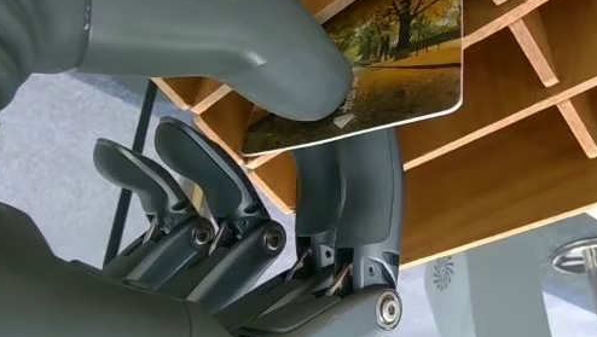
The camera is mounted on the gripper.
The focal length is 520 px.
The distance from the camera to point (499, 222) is 15.9 cm.
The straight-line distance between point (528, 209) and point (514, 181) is 1.1 cm.
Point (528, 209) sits 15.3 cm from the camera.
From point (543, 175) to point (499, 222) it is 2.0 cm.
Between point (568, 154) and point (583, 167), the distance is 0.7 cm.
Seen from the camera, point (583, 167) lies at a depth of 14.6 cm.
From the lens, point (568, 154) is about 15.1 cm away.
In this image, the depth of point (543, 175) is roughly 15.4 cm.
